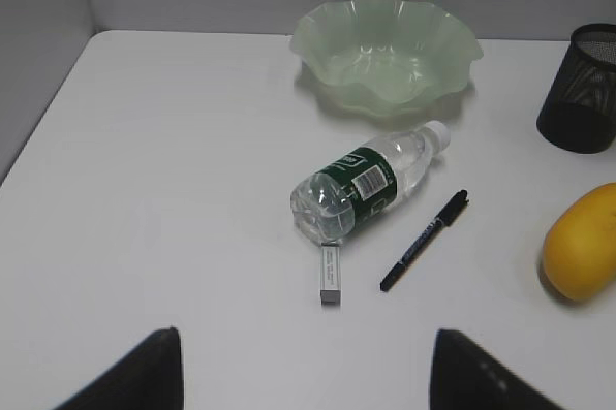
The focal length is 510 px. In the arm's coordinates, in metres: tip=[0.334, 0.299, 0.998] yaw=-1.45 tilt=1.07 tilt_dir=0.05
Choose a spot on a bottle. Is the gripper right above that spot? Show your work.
Bottle: pixel (379, 175)
Where the gripper would land: below the picture
Gap right in the picture ≈ 0.086 m
Gap up in the picture ≈ 0.260 m
Picture right, in the arm's axes = (cos(yaw), sin(yaw)) = (cos(-1.45), sin(-1.45)) = (0.121, -0.993)
Picture up, in the arm's axes = (-sin(yaw), cos(yaw)) = (0.993, 0.121)
Move = gap right × picture right + gap up × picture up = 0.086 × (0.121, -0.993) + 0.260 × (0.993, 0.121) = (0.269, -0.054) m
New position = tip + move = (0.334, 0.299) + (0.269, -0.054) = (0.603, 0.245) m
Distance to move = √(0.269² + (-0.054)²) = 0.274 m
Lined up (within 0.02 m)? 0.274 ≥ 0.02, so no
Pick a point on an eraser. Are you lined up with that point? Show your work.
Eraser: pixel (331, 289)
Where the gripper would land: below the picture
Gap right in the picture ≈ 0.050 m
Gap up in the picture ≈ 0.171 m
Picture right, in the arm's axes = (cos(yaw), sin(yaw)) = (cos(-1.45), sin(-1.45)) = (0.121, -0.993)
Picture up, in the arm's axes = (-sin(yaw), cos(yaw)) = (0.993, 0.121)
Move = gap right × picture right + gap up × picture up = 0.050 × (0.121, -0.993) + 0.171 × (0.993, 0.121) = (0.176, -0.029) m
New position = tip + move = (0.334, 0.299) + (0.176, -0.029) = (0.510, 0.270) m
Distance to move = √(0.176² + (-0.029)²) = 0.178 m
Lined up (within 0.02 m)? 0.178 ≥ 0.02, so no
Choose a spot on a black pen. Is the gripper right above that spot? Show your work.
Black pen: pixel (457, 203)
Where the gripper would land: below the picture
Gap right in the picture ≈ 0.168 m
Gap up in the picture ≈ 0.271 m
Picture right, in the arm's axes = (cos(yaw), sin(yaw)) = (cos(-1.45), sin(-1.45)) = (0.121, -0.993)
Picture up, in the arm's axes = (-sin(yaw), cos(yaw)) = (0.993, 0.121)
Move = gap right × picture right + gap up × picture up = 0.168 × (0.121, -0.993) + 0.271 × (0.993, 0.121) = (0.289, -0.134) m
New position = tip + move = (0.334, 0.299) + (0.289, -0.134) = (0.623, 0.165) m
Distance to move = √(0.289² + (-0.134)²) = 0.319 m
Lined up (within 0.02 m)? 0.319 ≥ 0.02, so no
